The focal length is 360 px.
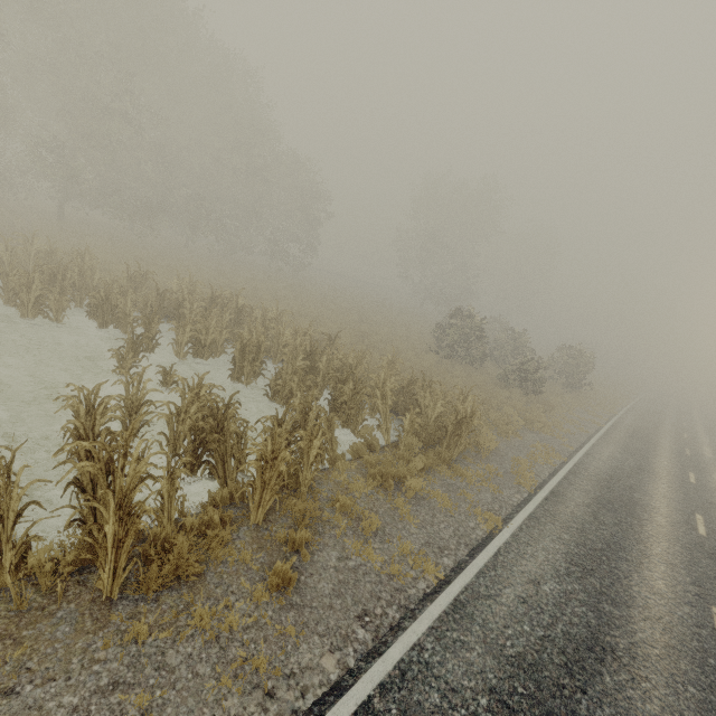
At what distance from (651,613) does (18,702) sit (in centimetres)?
920

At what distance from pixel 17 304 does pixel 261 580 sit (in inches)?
458

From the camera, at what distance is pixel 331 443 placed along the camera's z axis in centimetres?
886

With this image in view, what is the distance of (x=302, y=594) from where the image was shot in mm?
5062

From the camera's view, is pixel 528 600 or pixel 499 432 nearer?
pixel 528 600

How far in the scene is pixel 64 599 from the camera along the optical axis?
4.10 meters

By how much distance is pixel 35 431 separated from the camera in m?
7.47

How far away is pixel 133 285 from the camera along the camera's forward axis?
44.2ft

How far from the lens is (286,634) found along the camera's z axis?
4.45 m

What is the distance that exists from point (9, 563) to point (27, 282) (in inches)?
391

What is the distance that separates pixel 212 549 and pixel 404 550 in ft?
10.7

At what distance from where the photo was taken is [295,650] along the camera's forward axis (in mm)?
4352

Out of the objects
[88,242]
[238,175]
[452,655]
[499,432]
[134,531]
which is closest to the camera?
[134,531]

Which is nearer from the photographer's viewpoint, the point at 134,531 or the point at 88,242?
the point at 134,531

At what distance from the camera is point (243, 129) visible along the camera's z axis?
2859cm

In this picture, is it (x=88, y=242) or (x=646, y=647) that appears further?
(x=88, y=242)

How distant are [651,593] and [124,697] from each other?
8.97 meters

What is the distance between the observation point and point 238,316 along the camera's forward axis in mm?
14617

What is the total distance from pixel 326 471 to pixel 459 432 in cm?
426

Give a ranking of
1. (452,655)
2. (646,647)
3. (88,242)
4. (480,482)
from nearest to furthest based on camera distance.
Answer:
(452,655), (646,647), (480,482), (88,242)

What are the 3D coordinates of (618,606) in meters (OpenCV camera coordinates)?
(4.69, 4.49, 6.45)
